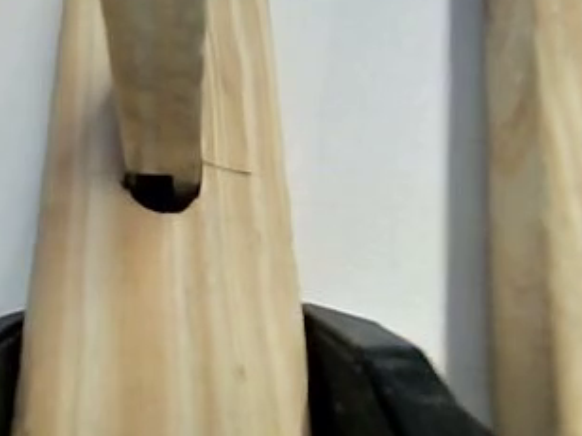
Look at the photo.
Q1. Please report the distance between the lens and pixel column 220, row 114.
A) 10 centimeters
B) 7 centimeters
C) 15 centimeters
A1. A) 10 centimeters

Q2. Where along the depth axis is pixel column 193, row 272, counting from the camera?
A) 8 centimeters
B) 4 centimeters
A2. A) 8 centimeters

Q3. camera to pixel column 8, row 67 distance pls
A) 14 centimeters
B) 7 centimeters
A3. A) 14 centimeters

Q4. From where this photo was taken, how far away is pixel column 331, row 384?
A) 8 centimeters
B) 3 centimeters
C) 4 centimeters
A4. A) 8 centimeters

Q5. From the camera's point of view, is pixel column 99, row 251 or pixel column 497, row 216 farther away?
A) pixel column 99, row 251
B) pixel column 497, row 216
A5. B) pixel column 497, row 216

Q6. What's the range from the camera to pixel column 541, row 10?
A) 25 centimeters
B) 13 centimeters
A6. B) 13 centimeters

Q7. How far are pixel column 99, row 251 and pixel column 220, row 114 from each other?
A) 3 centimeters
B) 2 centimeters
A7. A) 3 centimeters

